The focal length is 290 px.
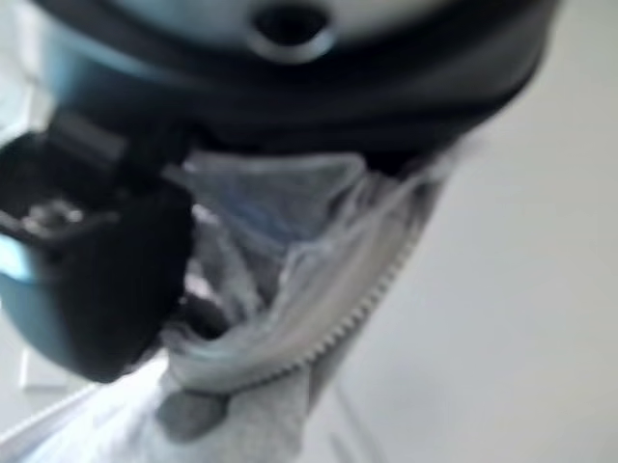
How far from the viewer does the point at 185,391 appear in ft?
0.282

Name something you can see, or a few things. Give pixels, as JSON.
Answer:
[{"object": "zip", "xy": [318, 317]}]

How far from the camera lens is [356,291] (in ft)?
0.285

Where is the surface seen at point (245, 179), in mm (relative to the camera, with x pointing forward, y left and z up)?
(73, 16, 15)

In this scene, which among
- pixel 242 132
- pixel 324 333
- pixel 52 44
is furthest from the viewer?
pixel 324 333

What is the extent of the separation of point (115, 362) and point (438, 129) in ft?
0.317

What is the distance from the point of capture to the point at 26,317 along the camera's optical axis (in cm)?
5.8

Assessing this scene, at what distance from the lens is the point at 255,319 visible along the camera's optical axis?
77mm

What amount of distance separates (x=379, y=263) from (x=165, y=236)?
0.058 meters

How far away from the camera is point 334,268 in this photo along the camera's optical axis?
0.082m

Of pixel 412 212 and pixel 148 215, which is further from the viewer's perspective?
pixel 412 212

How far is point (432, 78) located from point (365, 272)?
5.2 centimetres

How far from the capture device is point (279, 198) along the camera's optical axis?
7.5 centimetres

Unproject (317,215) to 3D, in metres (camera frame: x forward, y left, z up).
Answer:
(0.077, -0.002, 0.007)

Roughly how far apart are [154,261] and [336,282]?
0.047 meters

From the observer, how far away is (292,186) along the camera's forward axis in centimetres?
7.4

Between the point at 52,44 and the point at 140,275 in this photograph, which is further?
the point at 140,275

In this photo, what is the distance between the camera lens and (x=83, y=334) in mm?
62
